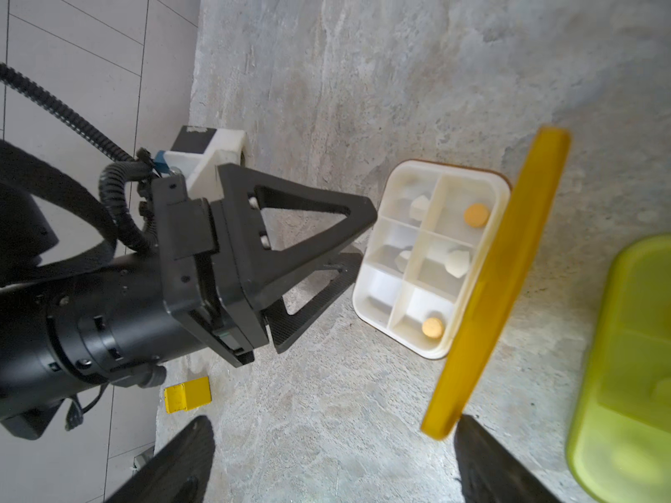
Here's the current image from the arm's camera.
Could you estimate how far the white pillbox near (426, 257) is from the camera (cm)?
around 16.4 cm

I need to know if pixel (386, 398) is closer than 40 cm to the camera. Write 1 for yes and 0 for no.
1

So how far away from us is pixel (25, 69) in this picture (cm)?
around 34.1 cm

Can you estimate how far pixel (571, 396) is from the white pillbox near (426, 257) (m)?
around 0.088 m

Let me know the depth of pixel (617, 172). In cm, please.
around 12.6 cm

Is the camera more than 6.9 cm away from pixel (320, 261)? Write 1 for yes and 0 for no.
1

